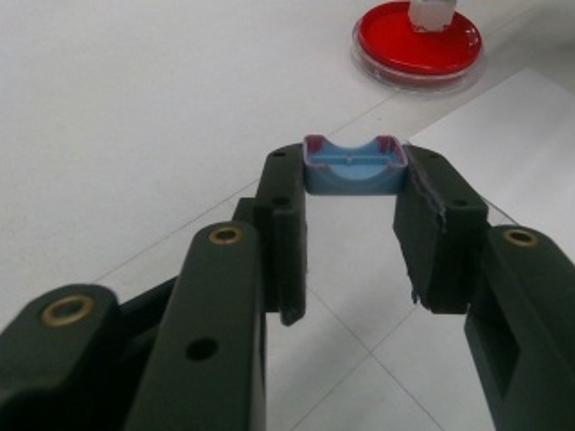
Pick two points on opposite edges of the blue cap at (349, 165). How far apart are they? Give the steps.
True size ≈ 2.8 cm
Edge pixels: (306, 165), (406, 165)
Size in the image = 406 - 306 = 100 px
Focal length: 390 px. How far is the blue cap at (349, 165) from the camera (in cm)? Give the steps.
Depth = focal length · true size / size in the image = 390 · 2.8 / 100 = 10.9 cm
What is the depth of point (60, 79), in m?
0.218
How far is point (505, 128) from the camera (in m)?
0.210
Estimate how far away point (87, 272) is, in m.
0.152
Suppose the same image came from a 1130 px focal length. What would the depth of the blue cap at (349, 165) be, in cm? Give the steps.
Depth = focal length · true size / size in the image = 1130 · 2.8 / 100 = 31.6 cm
